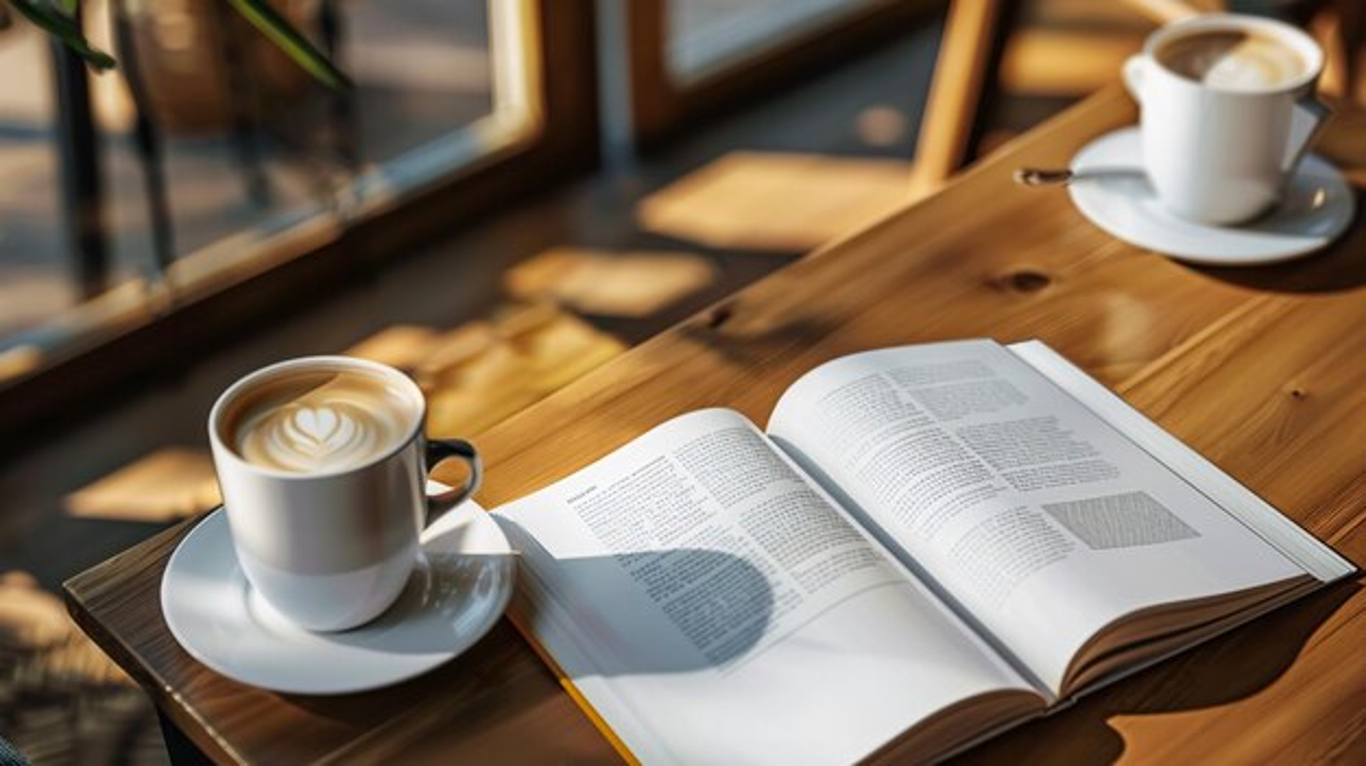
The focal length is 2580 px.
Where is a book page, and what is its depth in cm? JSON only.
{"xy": [1013, 494], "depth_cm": 109.5}
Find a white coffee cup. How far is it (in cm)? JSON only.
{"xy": [332, 503], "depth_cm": 98.7}
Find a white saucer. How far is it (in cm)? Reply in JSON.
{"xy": [345, 655], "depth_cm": 102.4}
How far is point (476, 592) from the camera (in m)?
1.05
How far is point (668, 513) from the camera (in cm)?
108.8
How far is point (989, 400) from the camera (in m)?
1.16
